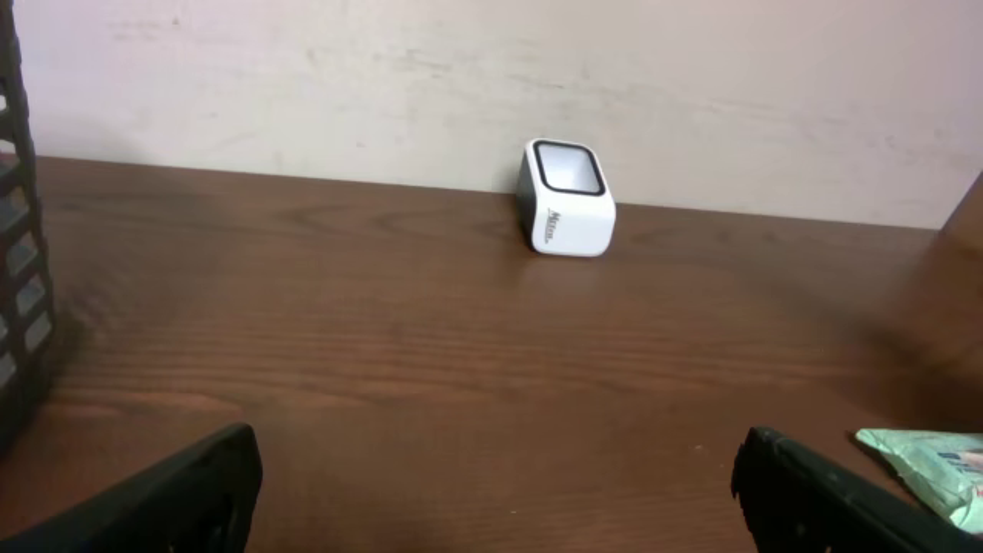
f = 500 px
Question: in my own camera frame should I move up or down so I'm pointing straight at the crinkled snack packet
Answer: down

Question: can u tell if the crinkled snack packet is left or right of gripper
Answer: right

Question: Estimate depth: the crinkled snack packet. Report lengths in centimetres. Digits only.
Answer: 33.0

